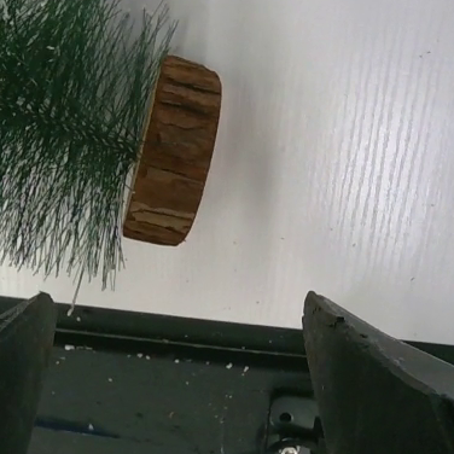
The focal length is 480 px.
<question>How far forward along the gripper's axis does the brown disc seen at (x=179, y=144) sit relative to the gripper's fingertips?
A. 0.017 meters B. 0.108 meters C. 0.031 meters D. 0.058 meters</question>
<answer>D</answer>
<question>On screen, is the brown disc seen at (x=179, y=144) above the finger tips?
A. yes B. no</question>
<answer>A</answer>
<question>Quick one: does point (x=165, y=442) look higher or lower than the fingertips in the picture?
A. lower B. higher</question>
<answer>A</answer>
